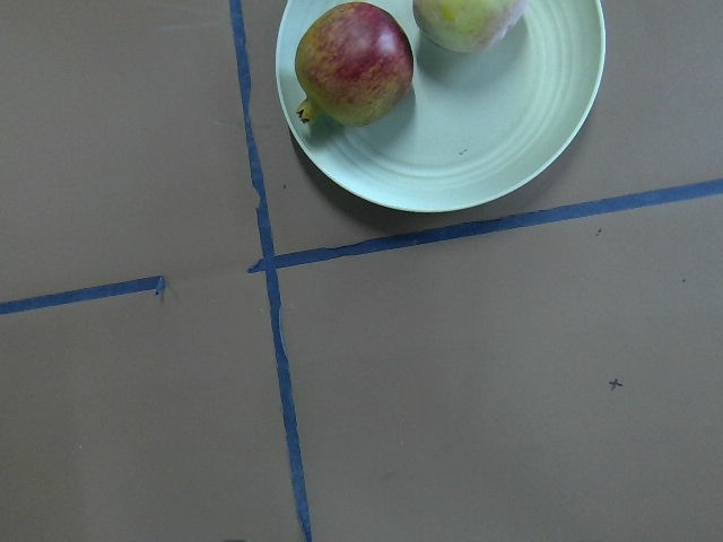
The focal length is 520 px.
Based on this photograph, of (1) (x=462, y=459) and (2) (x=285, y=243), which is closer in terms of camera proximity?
(1) (x=462, y=459)

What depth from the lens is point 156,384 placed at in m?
0.43

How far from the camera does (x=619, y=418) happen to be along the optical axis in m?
0.37

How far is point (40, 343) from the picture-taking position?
44.4cm

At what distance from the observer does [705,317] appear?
362 millimetres

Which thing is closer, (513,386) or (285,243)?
(513,386)

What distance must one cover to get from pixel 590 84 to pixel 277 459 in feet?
1.17

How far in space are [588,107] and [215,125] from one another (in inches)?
11.04

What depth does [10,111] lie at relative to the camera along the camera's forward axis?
0.46m

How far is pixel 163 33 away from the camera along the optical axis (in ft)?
1.43

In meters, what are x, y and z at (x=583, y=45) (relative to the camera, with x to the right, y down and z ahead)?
(0.152, -0.154, 0.360)

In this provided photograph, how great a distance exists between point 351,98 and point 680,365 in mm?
291

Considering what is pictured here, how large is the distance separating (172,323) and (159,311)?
0.01 meters

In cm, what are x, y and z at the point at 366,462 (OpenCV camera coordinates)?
(0.3, 14.7, 39.7)

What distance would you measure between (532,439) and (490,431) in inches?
1.17

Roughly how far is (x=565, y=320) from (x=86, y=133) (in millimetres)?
415

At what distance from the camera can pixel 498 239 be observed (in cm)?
38.6

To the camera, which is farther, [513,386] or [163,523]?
[163,523]

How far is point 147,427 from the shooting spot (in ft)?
1.40

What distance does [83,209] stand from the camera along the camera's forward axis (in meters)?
0.44

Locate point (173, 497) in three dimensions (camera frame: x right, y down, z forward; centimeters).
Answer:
(-15.3, 18.4, 42.1)
